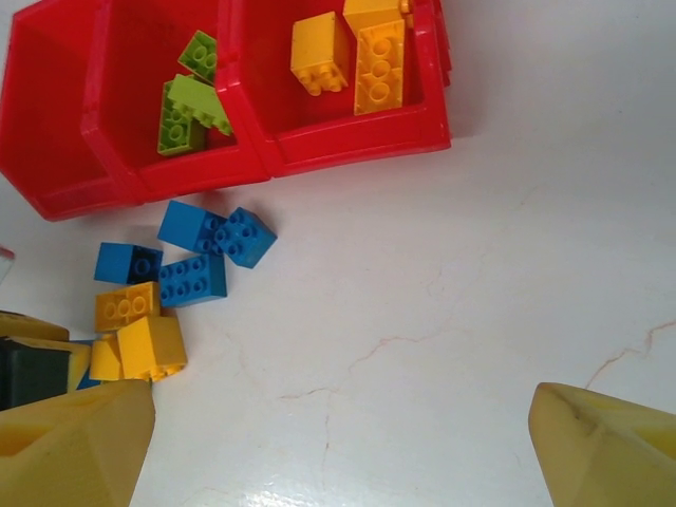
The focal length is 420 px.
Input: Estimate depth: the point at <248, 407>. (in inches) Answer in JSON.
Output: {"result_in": 11.5}
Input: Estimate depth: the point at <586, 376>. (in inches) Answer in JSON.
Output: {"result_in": 8.5}
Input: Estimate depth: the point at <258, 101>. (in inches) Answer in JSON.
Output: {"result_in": 10.1}
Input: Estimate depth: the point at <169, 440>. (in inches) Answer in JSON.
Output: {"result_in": 12.3}
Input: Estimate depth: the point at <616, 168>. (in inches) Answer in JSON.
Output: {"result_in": 9.0}
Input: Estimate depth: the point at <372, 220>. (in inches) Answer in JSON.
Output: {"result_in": 11.0}
